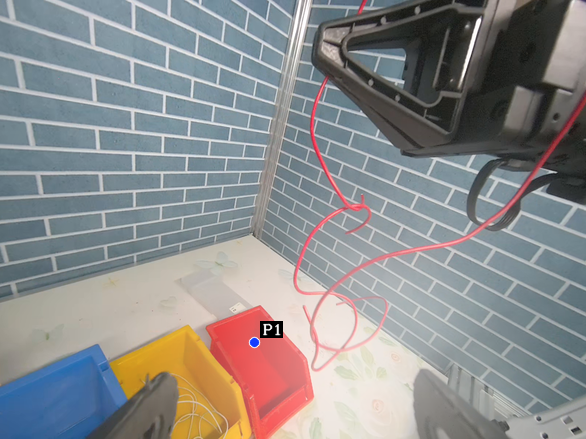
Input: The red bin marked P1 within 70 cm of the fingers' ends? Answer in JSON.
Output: {"value": true}
